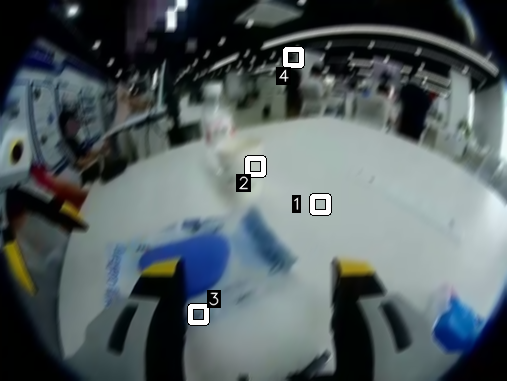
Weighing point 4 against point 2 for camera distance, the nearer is point 2.
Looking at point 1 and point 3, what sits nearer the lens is point 3.
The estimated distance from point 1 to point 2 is 108 millimeters.
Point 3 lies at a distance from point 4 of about 3703 millimeters.
